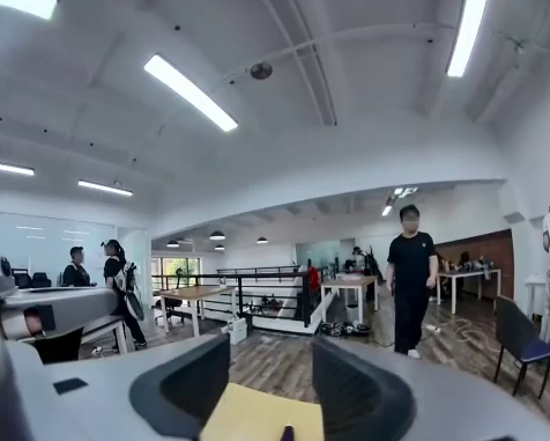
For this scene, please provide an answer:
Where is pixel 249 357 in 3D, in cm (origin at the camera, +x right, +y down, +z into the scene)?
(-34.4, 176.2, 183.6)

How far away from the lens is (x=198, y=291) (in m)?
2.837

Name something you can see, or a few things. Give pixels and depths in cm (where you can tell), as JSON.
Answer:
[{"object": "person", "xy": [409, 277], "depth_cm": 157.1}, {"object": "wooden floor", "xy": [455, 358]}]

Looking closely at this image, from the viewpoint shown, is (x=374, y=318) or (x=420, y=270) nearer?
(x=420, y=270)

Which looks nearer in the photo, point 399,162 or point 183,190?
point 399,162

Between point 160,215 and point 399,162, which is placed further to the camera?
point 160,215

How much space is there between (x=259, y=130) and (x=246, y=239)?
3524 millimetres

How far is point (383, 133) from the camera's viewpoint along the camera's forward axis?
2.673 m

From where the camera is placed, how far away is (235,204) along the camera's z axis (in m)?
3.689

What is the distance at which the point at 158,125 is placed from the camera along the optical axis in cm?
294.0

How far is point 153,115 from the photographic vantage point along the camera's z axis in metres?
2.684

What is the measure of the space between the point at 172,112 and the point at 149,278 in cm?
483.9

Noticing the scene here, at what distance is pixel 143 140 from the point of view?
3.216 metres

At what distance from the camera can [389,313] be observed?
300.2cm

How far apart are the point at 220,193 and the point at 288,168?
1.670m

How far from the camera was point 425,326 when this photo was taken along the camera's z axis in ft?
6.668

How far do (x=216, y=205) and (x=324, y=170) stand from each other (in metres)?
2.422

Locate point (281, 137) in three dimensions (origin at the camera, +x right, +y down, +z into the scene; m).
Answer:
(0.130, -1.705, 3.491)
